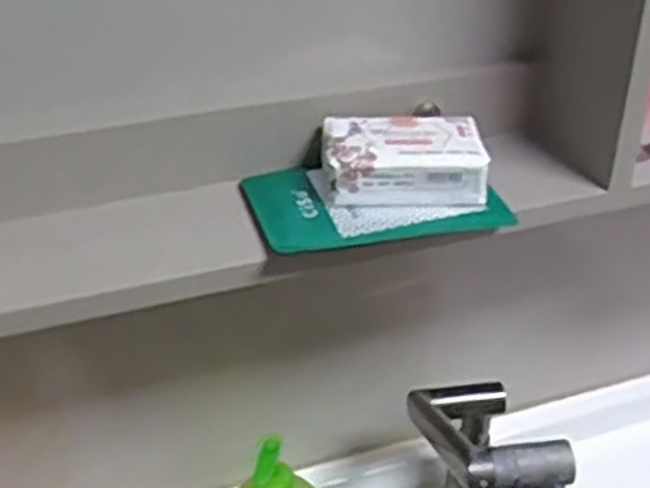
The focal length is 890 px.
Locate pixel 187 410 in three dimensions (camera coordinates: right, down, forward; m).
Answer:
(-0.132, 0.160, 0.863)

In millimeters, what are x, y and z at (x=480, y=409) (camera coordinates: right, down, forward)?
(123, 131, 699)

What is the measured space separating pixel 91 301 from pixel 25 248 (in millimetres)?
64

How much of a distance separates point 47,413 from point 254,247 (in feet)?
1.43

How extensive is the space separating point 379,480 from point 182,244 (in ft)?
1.18

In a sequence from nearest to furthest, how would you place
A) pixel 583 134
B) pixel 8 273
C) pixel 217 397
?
pixel 8 273
pixel 583 134
pixel 217 397

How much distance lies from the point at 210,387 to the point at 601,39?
484 mm

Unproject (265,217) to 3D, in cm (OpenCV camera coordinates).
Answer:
(-3.7, -1.6, 55.1)

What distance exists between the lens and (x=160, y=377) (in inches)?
33.92

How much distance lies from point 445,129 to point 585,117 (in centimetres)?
10.4

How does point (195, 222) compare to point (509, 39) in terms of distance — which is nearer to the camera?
point (195, 222)

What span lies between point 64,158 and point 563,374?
0.57 meters

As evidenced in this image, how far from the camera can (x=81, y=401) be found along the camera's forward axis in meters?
0.87

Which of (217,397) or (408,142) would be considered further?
(217,397)

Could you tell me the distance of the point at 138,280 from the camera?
1.731 feet

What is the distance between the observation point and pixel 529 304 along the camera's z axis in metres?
0.91

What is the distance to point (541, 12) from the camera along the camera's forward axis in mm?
605

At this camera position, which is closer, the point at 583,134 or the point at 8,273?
the point at 8,273

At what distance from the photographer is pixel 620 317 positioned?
0.91m

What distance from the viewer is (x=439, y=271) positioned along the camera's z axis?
35.63 inches

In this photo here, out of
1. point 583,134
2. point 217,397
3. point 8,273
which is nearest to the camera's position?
point 8,273

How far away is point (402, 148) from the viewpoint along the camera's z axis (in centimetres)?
53.9

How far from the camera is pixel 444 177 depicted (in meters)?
0.54
